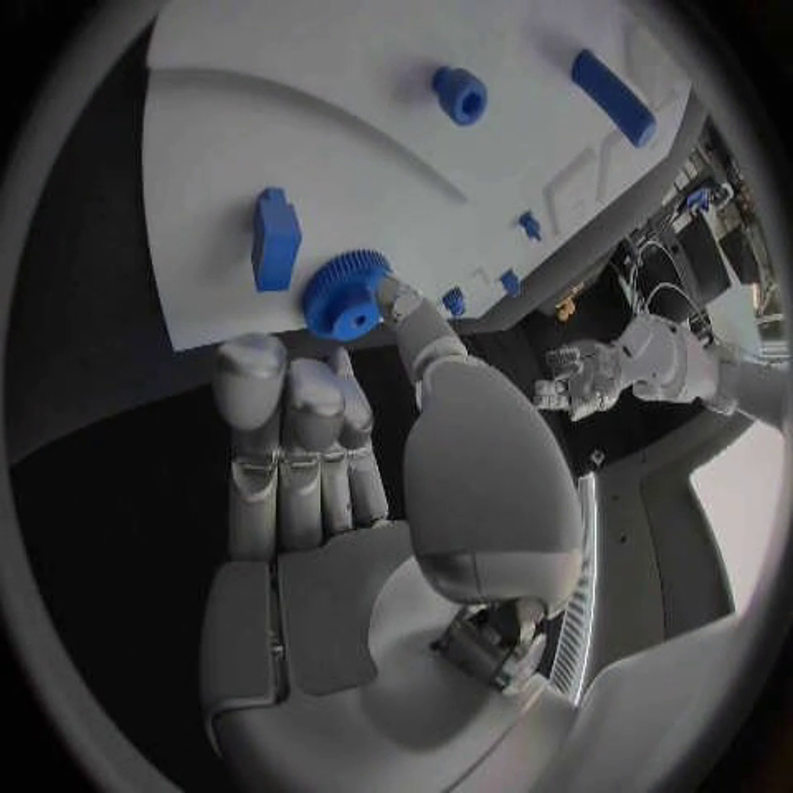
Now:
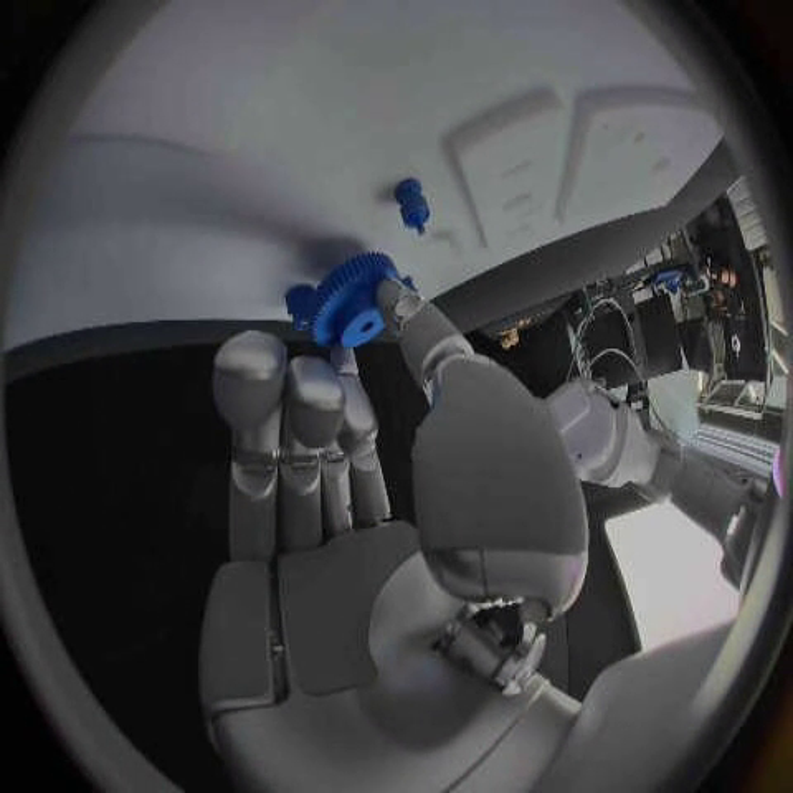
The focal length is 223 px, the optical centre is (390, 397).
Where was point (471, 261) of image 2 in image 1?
[547, 249]
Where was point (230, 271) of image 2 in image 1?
[426, 281]
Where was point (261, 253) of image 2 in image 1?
[448, 268]
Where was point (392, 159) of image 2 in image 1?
[523, 206]
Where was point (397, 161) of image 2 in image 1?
[524, 206]
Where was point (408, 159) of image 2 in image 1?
[529, 204]
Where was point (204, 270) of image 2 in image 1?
[414, 280]
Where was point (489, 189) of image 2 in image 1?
[564, 207]
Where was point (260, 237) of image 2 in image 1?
[452, 257]
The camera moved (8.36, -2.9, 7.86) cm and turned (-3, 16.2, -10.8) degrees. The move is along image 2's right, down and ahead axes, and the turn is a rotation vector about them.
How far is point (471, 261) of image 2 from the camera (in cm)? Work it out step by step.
Same point in image 1: (547, 249)
Lens distortion: too large to triangulate
Depth by eye: about 18.7 cm
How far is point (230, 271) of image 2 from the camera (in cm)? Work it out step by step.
Same point in image 1: (426, 281)
Lens distortion: too large to triangulate
Depth by eye: about 9.7 cm
